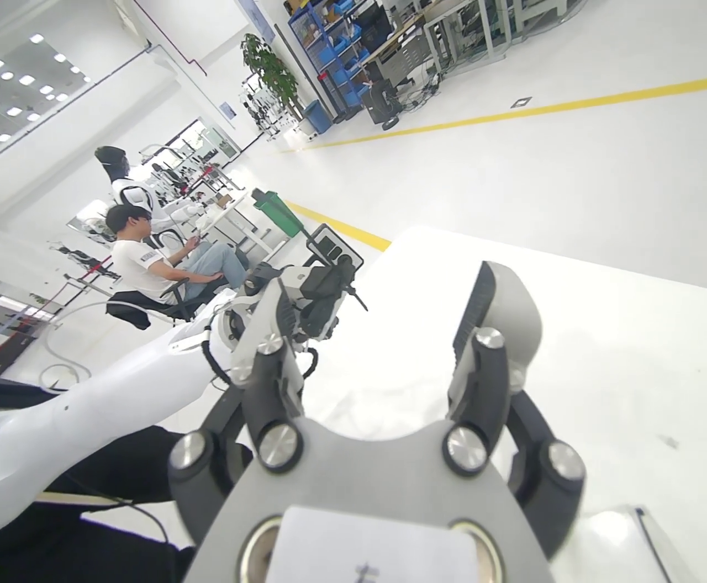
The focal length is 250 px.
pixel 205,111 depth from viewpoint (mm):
5177
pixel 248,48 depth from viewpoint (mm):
4319
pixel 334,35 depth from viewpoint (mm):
4017
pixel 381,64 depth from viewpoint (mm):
3346
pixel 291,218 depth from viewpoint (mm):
2640
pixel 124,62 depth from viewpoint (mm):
4521
